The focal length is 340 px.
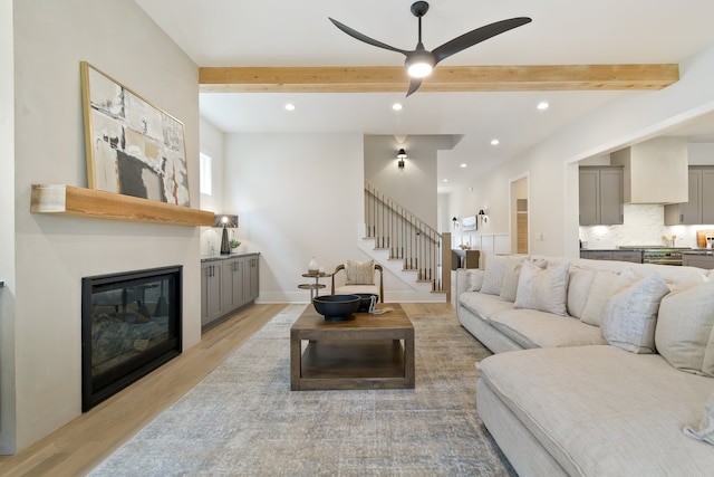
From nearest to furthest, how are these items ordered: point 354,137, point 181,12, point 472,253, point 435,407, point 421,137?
point 435,407 < point 181,12 < point 354,137 < point 421,137 < point 472,253

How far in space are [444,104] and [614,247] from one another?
13.8 ft

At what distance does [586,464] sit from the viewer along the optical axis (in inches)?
43.4

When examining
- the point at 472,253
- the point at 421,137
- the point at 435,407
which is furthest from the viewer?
the point at 472,253

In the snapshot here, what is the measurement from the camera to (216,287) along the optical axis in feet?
15.1

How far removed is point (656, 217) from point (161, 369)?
26.0ft

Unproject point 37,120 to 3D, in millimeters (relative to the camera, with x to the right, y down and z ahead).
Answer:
(-1856, -687, 1998)

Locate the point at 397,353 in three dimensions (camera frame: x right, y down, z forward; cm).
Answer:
(37, 104, 312)

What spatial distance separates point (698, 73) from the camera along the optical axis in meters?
3.54

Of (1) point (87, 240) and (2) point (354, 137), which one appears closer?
(1) point (87, 240)

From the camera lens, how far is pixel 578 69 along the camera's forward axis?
3.80 m

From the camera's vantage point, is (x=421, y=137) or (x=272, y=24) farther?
(x=421, y=137)

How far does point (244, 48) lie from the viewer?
11.5 feet

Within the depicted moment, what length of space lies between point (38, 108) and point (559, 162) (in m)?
6.59

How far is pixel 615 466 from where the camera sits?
1.02m

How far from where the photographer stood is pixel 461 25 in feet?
10.2

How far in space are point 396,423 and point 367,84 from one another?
132 inches

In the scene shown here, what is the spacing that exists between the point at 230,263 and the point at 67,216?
2.89 metres

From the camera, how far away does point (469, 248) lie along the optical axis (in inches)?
460

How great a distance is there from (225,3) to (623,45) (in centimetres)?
377

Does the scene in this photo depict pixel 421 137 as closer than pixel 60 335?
No

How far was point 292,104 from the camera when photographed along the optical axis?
15.8 ft

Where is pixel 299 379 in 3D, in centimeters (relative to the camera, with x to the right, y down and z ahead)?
(-43, 106, 260)
